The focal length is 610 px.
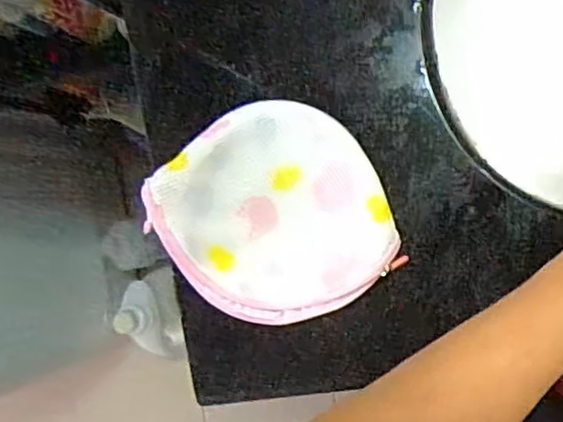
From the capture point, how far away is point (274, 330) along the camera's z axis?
0.591 metres

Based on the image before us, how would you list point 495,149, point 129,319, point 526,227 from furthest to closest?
point 129,319, point 495,149, point 526,227

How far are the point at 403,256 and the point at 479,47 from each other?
0.981 ft

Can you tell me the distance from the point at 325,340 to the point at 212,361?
0.356ft

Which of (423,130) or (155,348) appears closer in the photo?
(423,130)

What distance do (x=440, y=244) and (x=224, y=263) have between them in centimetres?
18.5

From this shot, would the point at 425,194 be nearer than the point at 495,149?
Yes

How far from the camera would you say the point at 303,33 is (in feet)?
1.776

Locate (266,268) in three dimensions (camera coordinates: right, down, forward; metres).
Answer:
(-0.011, 0.050, 0.539)

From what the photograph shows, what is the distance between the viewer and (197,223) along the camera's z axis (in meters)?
0.522

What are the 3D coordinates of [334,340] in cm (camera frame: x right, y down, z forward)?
(5.2, 12.7, 59.4)

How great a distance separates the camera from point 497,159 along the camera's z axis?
0.711 metres

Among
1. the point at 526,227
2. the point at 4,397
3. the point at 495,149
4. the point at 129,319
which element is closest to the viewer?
the point at 526,227

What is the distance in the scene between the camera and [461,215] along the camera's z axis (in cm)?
51.2

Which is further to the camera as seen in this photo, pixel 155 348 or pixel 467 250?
pixel 155 348

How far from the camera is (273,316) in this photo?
1.766ft

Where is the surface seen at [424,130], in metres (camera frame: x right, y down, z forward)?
(0.121, -0.068, 0.515)

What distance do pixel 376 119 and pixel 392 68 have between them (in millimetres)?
45

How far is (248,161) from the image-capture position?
0.530m

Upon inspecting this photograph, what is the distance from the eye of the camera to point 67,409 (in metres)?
1.448

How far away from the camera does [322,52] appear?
21.12 inches

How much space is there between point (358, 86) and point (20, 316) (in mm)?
865

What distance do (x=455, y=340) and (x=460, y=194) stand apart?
0.640 feet
